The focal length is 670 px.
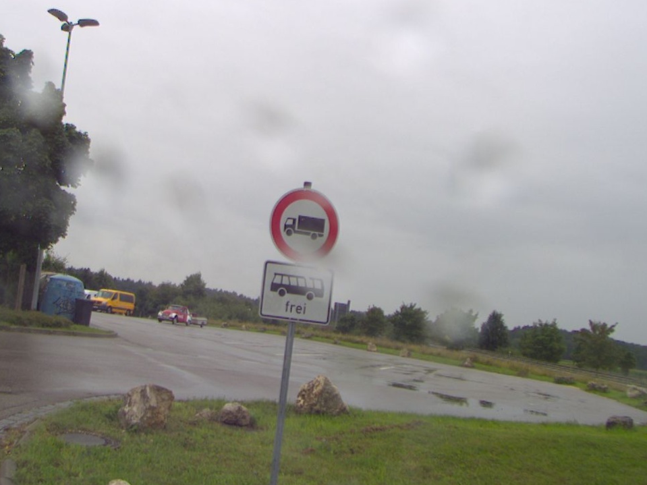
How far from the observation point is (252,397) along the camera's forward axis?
9703 millimetres

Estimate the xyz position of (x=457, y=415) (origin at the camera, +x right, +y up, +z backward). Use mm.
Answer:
(2176, -2786, -11464)

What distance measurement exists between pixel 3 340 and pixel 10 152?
5.67 metres

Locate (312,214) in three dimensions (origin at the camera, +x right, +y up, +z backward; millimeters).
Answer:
(-102, 216, -5484)

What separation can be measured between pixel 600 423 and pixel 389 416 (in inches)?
209

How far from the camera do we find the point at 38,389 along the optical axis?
26.4ft

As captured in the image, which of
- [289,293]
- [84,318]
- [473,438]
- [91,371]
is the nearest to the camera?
[289,293]

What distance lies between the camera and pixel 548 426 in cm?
1167

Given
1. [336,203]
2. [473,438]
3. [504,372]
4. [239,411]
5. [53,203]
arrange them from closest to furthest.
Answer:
[336,203], [239,411], [473,438], [53,203], [504,372]

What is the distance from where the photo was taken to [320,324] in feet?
17.8

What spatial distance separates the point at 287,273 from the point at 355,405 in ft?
18.7

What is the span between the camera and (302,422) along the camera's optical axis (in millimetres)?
8554

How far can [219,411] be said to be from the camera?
8.30m

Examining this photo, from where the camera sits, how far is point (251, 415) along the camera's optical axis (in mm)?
8164

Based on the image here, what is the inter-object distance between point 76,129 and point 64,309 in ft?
20.7

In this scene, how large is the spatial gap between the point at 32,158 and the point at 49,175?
45.5 inches

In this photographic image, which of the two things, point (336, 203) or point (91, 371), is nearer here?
point (336, 203)

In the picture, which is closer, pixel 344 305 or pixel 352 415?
pixel 344 305

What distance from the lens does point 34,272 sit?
870 inches

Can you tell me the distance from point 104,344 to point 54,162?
17.5ft

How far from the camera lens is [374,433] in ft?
27.4

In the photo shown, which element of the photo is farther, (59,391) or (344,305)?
(59,391)

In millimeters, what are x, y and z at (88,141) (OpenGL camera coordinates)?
(-6832, 2838, -18761)
